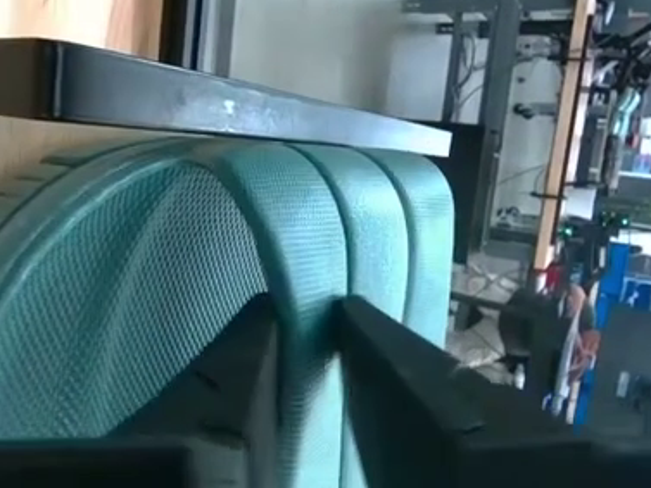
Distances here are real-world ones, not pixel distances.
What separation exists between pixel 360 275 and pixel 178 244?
0.036 metres

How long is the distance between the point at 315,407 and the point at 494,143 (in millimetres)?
2503

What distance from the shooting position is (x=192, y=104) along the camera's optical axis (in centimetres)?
9.6

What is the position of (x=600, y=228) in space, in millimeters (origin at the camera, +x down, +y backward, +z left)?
(-77, -2790, -1283)

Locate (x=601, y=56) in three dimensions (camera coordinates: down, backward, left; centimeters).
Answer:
(-88.3, -273.0, -128.4)

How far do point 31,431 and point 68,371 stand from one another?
0.036ft

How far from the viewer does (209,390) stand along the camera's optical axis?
0.068m

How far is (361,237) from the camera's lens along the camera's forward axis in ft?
0.382

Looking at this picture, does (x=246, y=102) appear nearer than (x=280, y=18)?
Yes

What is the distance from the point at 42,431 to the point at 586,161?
2.880 metres

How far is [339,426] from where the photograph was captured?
111 mm

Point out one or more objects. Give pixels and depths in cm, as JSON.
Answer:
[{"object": "ribbed strap", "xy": [313, 225], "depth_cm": 10.5}]

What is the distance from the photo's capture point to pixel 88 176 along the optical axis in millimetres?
98

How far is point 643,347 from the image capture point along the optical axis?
2.719 m

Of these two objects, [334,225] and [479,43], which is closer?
[334,225]

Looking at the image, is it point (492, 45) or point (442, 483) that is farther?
point (492, 45)

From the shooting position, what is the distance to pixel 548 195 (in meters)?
2.579

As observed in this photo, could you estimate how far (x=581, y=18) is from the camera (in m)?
2.458
